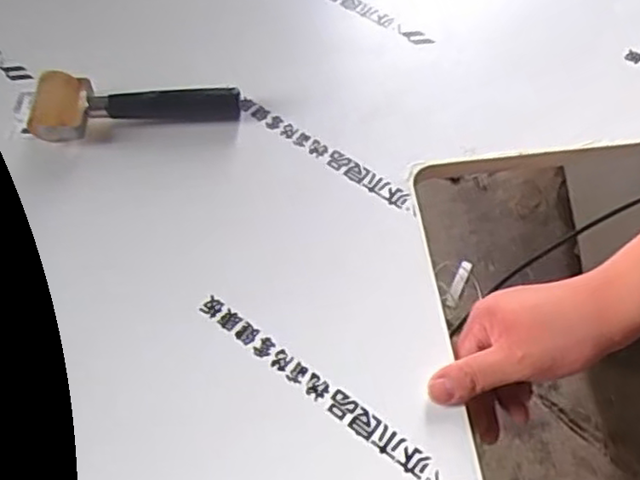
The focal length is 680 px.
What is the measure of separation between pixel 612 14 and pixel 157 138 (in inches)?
18.45

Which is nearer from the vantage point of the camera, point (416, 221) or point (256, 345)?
point (256, 345)

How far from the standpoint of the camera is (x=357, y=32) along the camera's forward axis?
25.55 inches

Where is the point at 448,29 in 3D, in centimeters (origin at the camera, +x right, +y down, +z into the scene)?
(12.6, -20.5, 66.3)

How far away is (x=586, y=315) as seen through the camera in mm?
424

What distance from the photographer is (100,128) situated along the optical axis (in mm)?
568

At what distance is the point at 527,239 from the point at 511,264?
68 mm

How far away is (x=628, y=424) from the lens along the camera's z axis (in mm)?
1268

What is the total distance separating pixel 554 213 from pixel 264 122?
3.604 ft

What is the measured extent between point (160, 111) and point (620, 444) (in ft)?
3.569

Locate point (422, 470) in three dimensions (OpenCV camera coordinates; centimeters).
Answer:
(6.6, 14.8, 43.6)

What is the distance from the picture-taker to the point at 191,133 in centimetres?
57.4

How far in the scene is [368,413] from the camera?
45.4cm

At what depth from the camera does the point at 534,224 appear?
4.987 feet

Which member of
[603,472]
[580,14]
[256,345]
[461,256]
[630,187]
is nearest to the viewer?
[256,345]

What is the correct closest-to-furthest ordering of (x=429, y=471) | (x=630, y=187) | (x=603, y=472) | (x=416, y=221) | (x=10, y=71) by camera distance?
(x=429, y=471) < (x=416, y=221) < (x=10, y=71) < (x=630, y=187) < (x=603, y=472)

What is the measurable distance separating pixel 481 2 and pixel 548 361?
16.01 inches

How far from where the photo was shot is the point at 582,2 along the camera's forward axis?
688 mm

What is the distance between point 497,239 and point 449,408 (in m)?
1.091

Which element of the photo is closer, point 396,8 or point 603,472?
point 396,8

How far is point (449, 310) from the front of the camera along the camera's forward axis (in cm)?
138.1

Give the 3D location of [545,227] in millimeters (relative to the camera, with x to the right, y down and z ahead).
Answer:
(504, -28, 1516)
